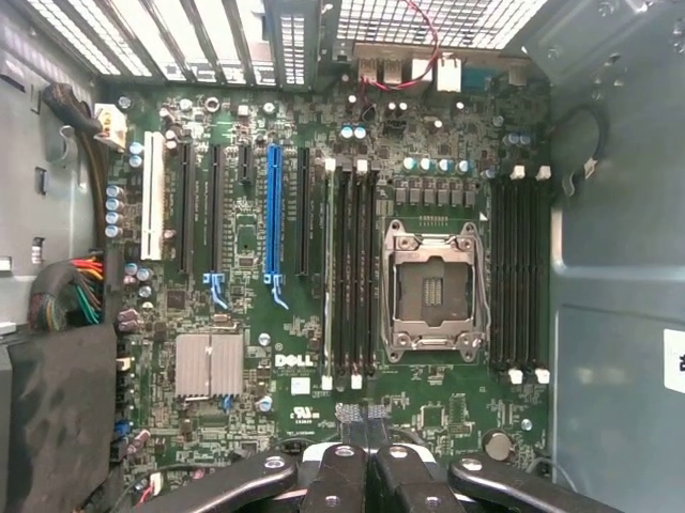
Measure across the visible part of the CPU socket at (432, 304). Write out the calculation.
True size ≈ 8.4 cm
Edges: (432, 234), (432, 350)
Size in the image = 350 - 234 = 116 px
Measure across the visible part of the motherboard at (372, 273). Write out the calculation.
True size ≈ 30.2 cm
Edges: (124, 278), (544, 271)
Size in the image = √((544 - 124)² + (278 - 271)²) = 420 px
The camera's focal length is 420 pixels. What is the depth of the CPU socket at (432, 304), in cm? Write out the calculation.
Depth = focal length × true size / size in the image = 420 × 8.4 / 116 = 30.4 cm
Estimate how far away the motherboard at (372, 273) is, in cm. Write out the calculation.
Depth = focal length × true size / size in the image = 420 × 30.2 / 420 = 30.2 cm
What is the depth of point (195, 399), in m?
0.288
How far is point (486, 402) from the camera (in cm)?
31.4
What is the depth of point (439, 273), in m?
0.309
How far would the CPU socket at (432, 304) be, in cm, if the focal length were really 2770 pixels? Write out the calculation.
Depth = focal length × true size / size in the image = 2770 × 8.4 / 116 = 200.6 cm
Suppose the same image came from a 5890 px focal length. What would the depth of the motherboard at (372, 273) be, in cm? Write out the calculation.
Depth = focal length × true size / size in the image = 5890 × 30.2 / 420 = 423.5 cm
